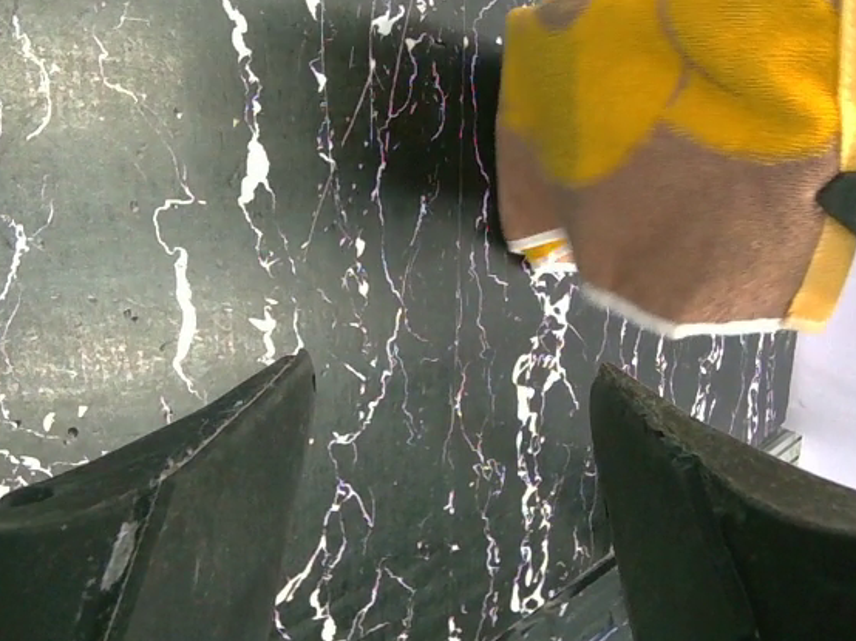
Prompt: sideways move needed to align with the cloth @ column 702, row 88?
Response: That's 8.4 cm right.

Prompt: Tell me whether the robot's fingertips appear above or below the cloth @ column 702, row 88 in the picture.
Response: The robot's fingertips appear below the cloth @ column 702, row 88 in the picture.

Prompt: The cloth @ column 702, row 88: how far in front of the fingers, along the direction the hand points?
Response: Looks like 11.4 cm.

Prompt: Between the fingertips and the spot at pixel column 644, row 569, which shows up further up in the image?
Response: The fingertips are further up in the image.

